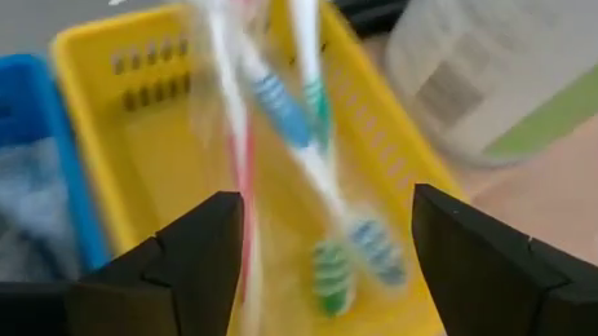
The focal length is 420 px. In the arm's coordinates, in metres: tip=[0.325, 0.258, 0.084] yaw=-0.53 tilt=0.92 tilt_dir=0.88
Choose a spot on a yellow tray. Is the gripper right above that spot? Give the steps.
Yellow tray: at (118, 71)
Going straight down, the gripper lands at: (272, 271)
Offset right in the image ≈ -0.074 m
Offset up in the image ≈ 0.073 m
Image right, in the arm's axes = (cos(yaw), sin(yaw)) = (cos(-0.53), sin(-0.53)) = (0.863, -0.506)
Image up, in the arm's axes = (-sin(yaw), cos(yaw)) = (0.506, 0.863)
Move = offset right * image right + offset up * image up = -0.074 * (0.863, -0.506) + 0.073 * (0.506, 0.863) = (-0.027, 0.100) m
Target = tip + move = (0.325, 0.258) + (-0.027, 0.100) = (0.298, 0.358) m
Length of the move = sqrt((-0.027)^2 + 0.100^2) = 0.104 m
Lined up (within 0.02 m)? 0.104 >= 0.02, so no
